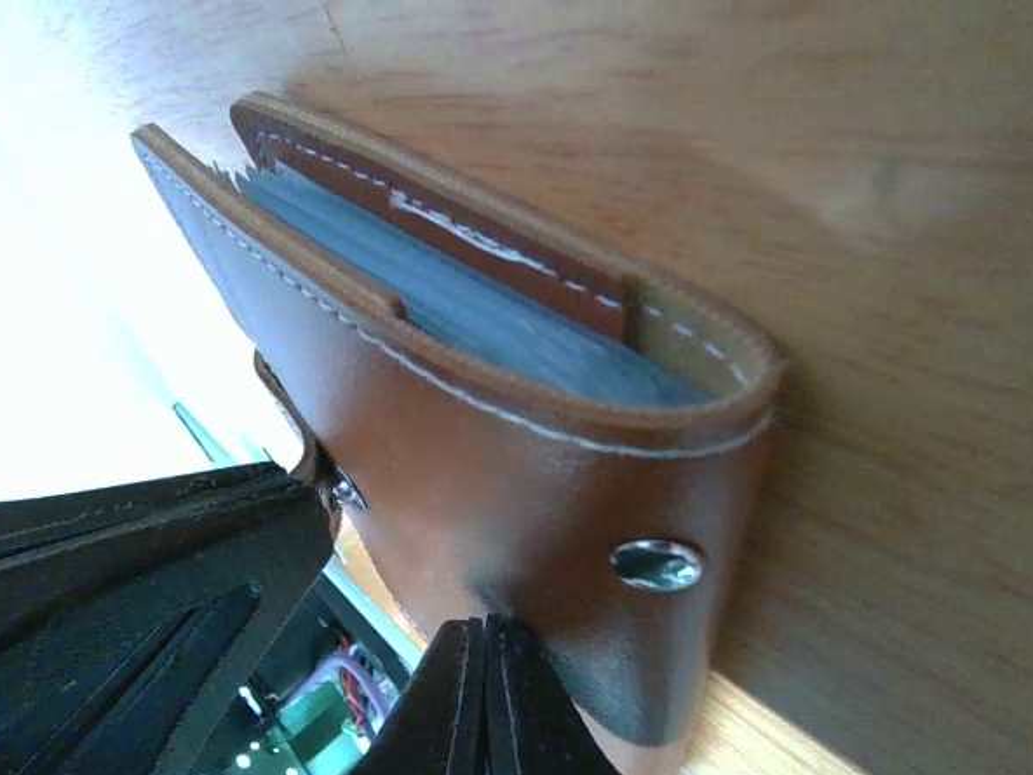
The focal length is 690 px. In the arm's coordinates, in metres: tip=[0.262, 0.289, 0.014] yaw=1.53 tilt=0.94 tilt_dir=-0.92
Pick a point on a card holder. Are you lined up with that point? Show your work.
Card holder: pixel (507, 491)
Going straight down, the gripper lands at: (504, 634)
Offset right in the image ≈ -0.001 m
Offset up in the image ≈ 0.044 m
Image right, in the arm's axes = (cos(yaw), sin(yaw)) = (cos(1.53), sin(1.53)) = (0.041, 0.999)
Image up, in the arm's axes = (-sin(yaw), cos(yaw)) = (-0.999, 0.041)
Move = offset right · image right + offset up · image up = -0.001 · (0.041, 0.999) + 0.044 · (-0.999, 0.041) = (-0.044, 0.001) m
Target = tip + move = (0.262, 0.289) + (-0.044, 0.001) = (0.218, 0.290) m
Length of the move = √((-0.044)² + 0.001²) = 0.044 m
Lined up (within 0.02 m)? 0.044 ≥ 0.02, so no
